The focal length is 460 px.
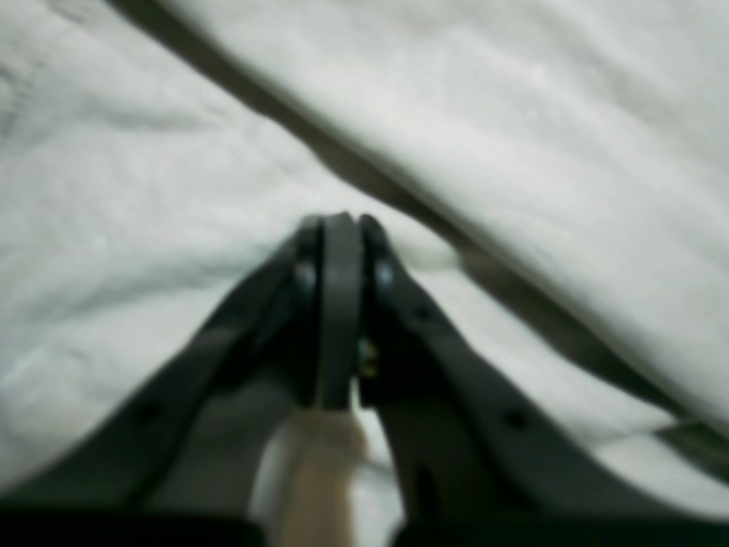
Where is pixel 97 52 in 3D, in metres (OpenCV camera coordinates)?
(-0.070, -0.058, 0.115)

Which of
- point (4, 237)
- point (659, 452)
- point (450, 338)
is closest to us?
point (450, 338)

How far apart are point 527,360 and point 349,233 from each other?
0.078 metres

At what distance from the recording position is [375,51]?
0.121 metres

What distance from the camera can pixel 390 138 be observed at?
0.122m

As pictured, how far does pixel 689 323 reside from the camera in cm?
13.8

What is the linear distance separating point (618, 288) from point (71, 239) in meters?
0.151

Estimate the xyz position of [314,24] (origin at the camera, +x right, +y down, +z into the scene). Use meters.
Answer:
(-0.013, -0.064, 0.116)

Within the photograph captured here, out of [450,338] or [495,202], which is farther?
[495,202]

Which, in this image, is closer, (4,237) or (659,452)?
(4,237)

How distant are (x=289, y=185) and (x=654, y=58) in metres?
0.108

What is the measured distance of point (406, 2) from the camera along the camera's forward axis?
4.60 inches

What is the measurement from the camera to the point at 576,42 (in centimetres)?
12.8

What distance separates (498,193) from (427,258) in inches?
1.09

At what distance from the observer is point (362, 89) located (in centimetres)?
12.2

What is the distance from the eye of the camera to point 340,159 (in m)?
0.133

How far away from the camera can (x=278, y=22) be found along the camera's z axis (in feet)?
0.379

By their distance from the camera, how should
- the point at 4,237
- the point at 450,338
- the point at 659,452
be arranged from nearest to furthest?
the point at 450,338 → the point at 4,237 → the point at 659,452

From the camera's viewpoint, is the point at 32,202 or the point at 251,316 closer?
the point at 251,316

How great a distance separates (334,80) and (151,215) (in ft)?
0.201

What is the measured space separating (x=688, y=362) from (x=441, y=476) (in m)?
0.104

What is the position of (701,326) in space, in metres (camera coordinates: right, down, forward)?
(0.096, 0.015, 0.138)

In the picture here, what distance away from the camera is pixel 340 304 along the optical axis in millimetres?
97
